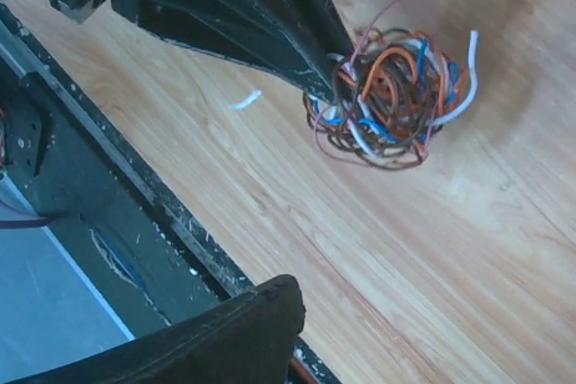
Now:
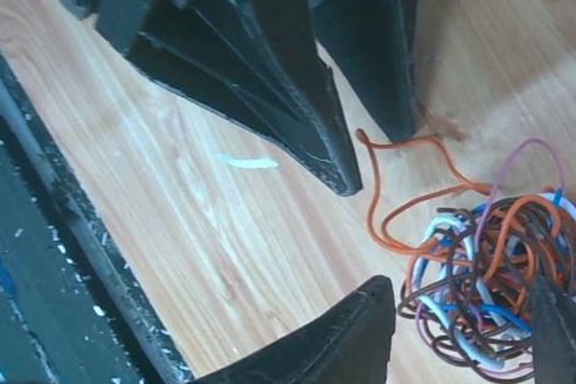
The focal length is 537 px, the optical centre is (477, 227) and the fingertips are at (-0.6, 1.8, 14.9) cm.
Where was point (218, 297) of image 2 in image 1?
[256, 214]
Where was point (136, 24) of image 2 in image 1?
out of view
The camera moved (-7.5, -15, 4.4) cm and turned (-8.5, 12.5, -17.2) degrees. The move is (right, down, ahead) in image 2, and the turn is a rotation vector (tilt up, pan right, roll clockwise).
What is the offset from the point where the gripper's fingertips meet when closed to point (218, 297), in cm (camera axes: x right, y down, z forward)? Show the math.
Same point in image 1: (256, 214)
Lens distortion: small
Without the rotation = (256, 214) rotated by (8.5, -12.5, 17.2) degrees = (126, 33)
Shift in y = 33 - 297 = -264 px
Pixels from centre = 33 - 227 = -194 px
Depth = (focal length · move down - pixels from centre · move ahead) / shift = (537 · (-15) - (-194) · 4.4) / (-264) = (-8055 - (-853.6)) / (-264) = -7201.4 / (-264) = 27.3 cm
Right of the camera = (x - centre x) · depth / focal length = (218 - 477) · 27.3 / 537 = -13.2 cm
Down from the camera = (y - centre y) · depth / focal length = (297 - 227) · 27.3 / 537 = 3.6 cm
From the fingertips = (right, down, depth) - fingertips = (-13.2, 3.6, 27.3) - (-0.6, 1.8, 14.9) = (-12.6, 1.8, 12.4) cm
Between the fingers? no
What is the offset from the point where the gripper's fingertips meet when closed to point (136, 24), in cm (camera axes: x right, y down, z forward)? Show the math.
Same point in image 1: out of view, so can't triangulate
Estimated depth ≈ 14.0 cm
Right of the camera ≈ -9.0 cm
Down from the camera ≈ -5.4 cm
From the fingertips = (right, down, depth) - fingertips = (-9.0, -5.4, 14.0) - (-0.6, 1.8, 14.9) = (-8.4, -7.2, -0.9) cm
Between the fingers? no
